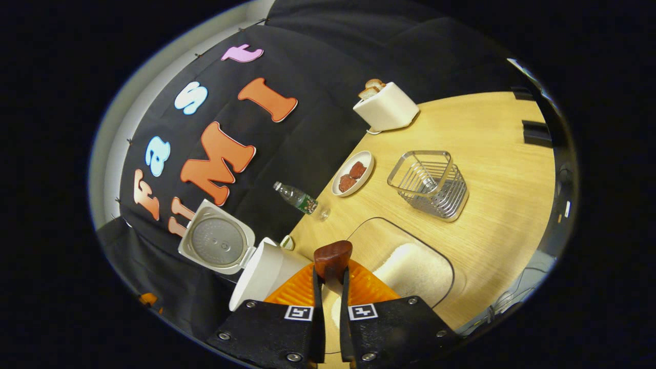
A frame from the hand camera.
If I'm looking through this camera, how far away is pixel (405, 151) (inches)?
17 in.

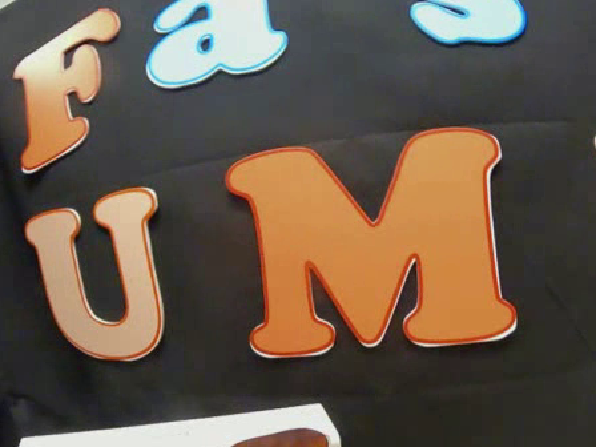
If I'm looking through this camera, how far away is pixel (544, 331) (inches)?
20 in.

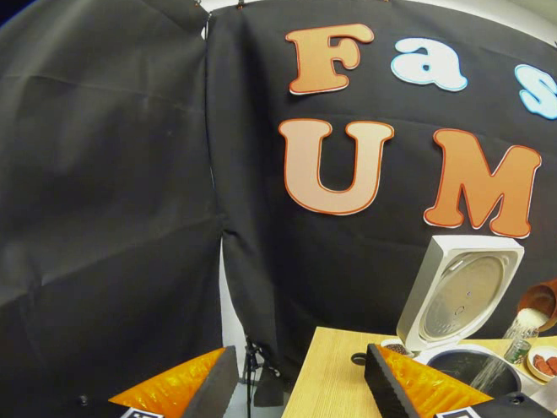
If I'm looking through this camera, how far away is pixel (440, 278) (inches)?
13 in.

